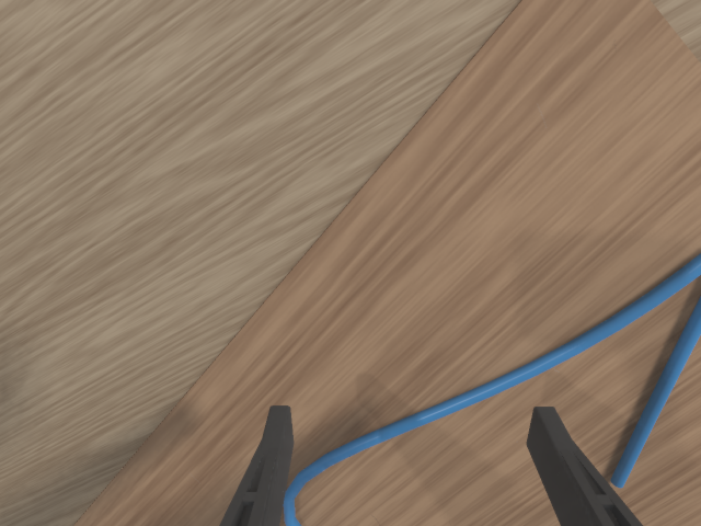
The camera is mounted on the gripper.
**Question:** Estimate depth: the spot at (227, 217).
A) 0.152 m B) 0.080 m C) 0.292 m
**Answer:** A

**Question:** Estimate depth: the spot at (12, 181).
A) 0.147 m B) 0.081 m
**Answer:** A

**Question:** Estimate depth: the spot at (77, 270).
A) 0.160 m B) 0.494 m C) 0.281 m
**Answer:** A

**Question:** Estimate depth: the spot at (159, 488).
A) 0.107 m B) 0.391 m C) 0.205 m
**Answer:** C

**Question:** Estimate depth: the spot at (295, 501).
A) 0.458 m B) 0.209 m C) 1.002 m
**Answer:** B

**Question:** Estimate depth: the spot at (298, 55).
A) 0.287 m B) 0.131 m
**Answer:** B

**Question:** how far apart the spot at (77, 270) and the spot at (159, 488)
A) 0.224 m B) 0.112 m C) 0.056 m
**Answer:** B

